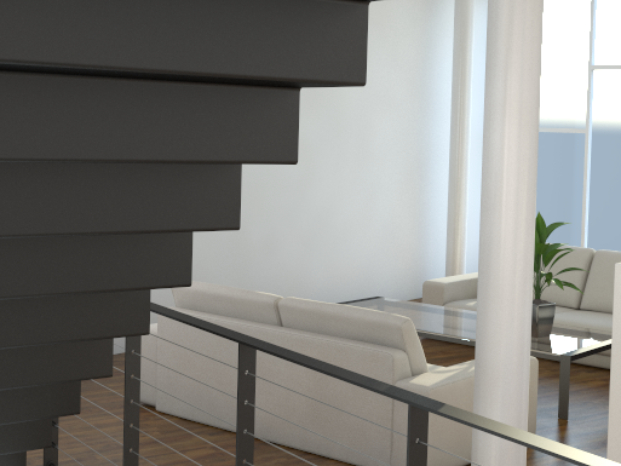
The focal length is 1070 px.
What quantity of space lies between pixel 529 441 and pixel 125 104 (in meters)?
0.99

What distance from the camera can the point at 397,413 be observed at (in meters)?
3.86

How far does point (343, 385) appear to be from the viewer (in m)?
4.02

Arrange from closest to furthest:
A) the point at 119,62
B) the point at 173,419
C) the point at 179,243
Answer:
the point at 119,62, the point at 179,243, the point at 173,419

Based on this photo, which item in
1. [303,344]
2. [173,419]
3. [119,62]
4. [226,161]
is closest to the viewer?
[119,62]

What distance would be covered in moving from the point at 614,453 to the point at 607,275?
2.94 metres

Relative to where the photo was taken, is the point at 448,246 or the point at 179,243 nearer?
the point at 179,243

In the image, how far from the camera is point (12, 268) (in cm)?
253

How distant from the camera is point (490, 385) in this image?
2.83 meters

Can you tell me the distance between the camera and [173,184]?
245 centimetres

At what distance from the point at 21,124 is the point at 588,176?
6723 millimetres

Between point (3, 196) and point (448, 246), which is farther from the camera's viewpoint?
point (448, 246)

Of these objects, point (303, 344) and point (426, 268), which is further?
point (426, 268)

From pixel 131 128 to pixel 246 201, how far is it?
4391 millimetres

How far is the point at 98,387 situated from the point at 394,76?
11.0 ft

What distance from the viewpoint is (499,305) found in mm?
2802

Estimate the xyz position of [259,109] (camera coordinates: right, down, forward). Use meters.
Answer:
(-0.11, -0.26, 2.27)

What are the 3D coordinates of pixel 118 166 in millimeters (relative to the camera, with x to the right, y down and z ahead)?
(-415, -146, 2380)

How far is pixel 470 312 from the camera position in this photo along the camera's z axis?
5.67m

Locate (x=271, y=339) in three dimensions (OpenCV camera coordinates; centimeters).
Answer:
(-15, 41, 425)

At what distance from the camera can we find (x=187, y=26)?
1895mm

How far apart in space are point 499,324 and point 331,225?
14.2 feet

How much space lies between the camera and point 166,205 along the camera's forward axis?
2449mm
